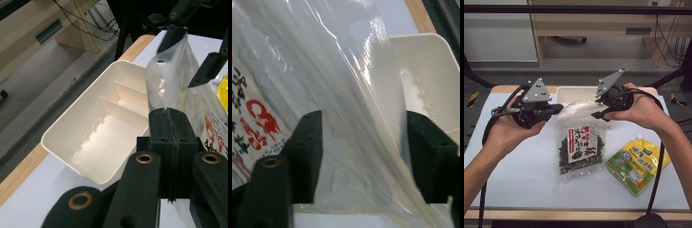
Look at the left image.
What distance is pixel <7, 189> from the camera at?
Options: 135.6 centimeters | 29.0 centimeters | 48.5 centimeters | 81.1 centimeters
48.5 centimeters

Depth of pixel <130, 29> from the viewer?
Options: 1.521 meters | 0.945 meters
1.521 meters

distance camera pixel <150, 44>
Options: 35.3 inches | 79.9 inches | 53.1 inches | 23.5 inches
23.5 inches

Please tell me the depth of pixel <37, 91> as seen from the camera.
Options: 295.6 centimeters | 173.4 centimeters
173.4 centimeters

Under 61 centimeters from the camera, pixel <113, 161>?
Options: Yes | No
Yes

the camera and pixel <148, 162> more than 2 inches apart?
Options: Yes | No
Yes

